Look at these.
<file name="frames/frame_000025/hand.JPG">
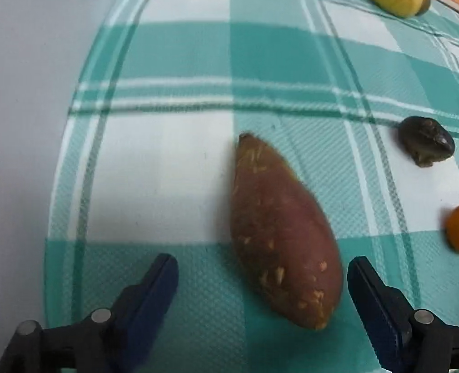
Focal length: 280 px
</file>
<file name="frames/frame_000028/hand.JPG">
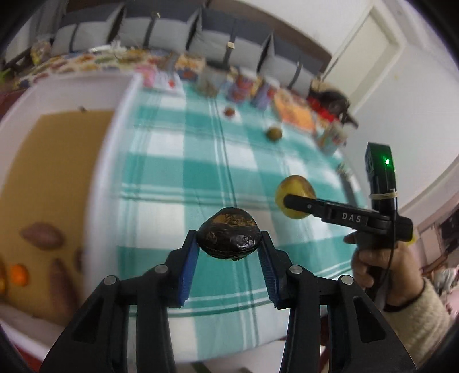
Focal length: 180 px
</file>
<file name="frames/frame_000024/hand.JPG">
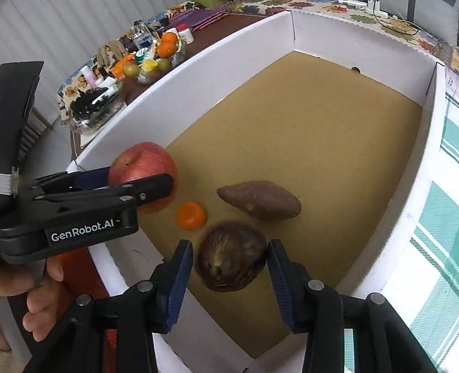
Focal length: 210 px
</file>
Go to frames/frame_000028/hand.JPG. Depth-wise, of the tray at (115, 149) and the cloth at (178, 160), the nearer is the tray.
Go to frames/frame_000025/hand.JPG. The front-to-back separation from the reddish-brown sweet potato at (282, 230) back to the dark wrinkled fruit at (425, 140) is 5 centimeters.
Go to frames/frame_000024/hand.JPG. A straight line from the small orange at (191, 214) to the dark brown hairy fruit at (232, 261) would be 13 centimeters long.
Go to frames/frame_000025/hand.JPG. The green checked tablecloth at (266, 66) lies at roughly 18 centimeters from the camera.
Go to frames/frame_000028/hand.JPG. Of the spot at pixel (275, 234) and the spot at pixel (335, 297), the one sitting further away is the spot at pixel (275, 234).
